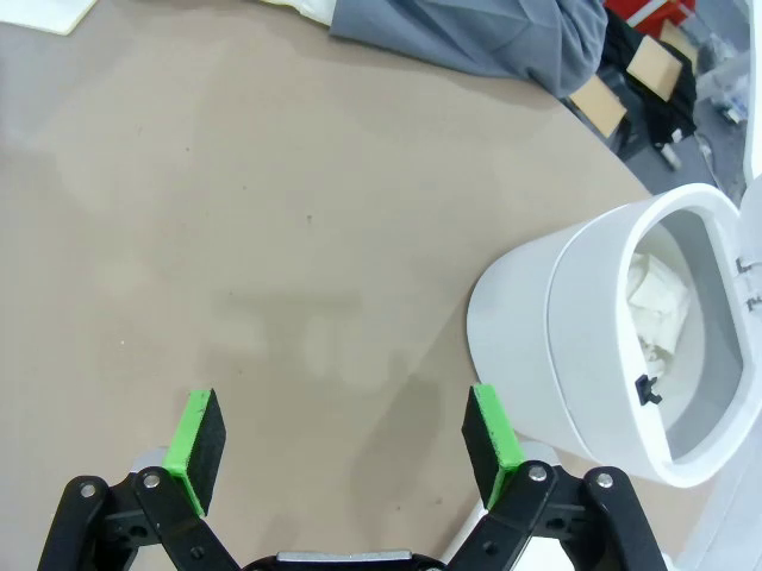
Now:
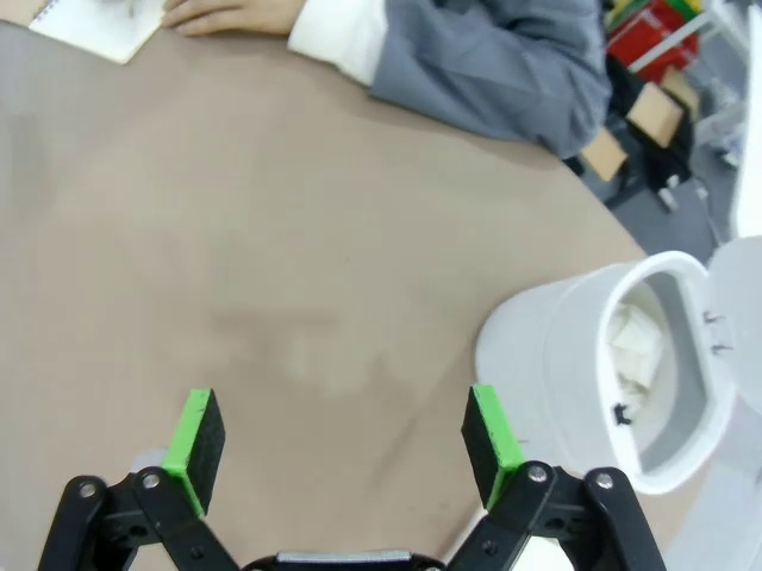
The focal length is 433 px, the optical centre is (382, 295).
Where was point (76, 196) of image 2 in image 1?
[20, 177]
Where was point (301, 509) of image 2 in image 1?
[276, 509]
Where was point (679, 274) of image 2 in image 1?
[705, 211]
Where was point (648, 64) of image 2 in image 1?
[645, 19]
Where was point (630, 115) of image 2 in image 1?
[629, 68]
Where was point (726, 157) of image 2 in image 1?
[728, 113]
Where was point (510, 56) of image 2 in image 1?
out of view
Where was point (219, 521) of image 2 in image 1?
hidden
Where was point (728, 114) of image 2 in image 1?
[728, 68]
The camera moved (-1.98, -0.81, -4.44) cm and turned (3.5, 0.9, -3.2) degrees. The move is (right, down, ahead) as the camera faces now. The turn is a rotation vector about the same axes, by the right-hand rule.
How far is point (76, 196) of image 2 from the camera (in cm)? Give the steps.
Match in image 1: (20, 177)
Lens distortion: too large to triangulate
Estimated depth ≈ 25.5 cm
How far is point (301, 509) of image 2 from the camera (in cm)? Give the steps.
Match in image 1: (276, 509)
Lens distortion: too large to triangulate
Estimated depth ≈ 27.0 cm
